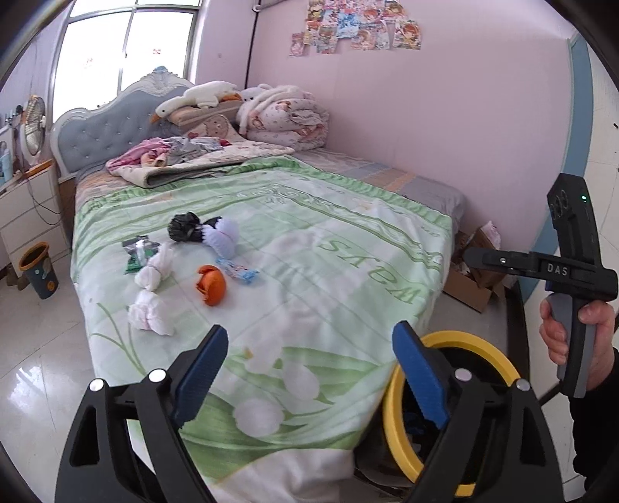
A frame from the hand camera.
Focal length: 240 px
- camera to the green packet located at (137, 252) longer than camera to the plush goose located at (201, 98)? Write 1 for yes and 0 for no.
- 0
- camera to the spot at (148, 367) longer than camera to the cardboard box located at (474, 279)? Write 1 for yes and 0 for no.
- 0
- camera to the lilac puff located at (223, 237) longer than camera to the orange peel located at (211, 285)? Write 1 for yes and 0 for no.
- 1
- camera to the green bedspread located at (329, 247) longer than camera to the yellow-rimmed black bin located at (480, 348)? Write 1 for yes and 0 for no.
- 1
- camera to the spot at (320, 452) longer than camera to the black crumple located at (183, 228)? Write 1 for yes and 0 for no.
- 0
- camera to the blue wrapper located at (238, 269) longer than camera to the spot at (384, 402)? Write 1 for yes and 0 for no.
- 1
